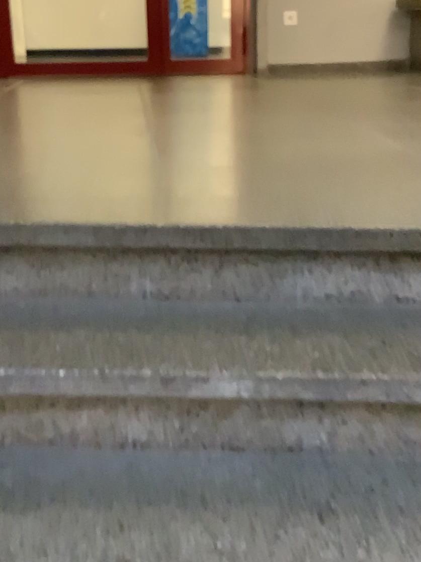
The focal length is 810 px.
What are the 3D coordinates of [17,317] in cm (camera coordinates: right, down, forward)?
(-37, 7, 158)

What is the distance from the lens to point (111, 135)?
2628mm

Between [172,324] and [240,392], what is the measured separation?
237 millimetres

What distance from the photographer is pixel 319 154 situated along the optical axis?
223cm

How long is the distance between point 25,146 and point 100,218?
35.9 inches

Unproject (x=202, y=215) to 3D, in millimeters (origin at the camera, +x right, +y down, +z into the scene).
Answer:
(-16, -131, 1613)

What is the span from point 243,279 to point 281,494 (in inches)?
19.4

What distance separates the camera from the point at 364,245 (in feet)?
5.07

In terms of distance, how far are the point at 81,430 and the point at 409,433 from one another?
566 mm

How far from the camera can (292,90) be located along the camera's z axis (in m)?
4.06

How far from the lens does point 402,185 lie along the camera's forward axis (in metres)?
1.82

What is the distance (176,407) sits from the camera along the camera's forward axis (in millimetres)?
1424

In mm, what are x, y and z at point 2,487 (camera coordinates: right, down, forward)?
(-333, 329, 1330)

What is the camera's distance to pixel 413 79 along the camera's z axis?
4283mm

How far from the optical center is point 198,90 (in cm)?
412

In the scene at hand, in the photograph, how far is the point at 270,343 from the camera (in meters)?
1.45
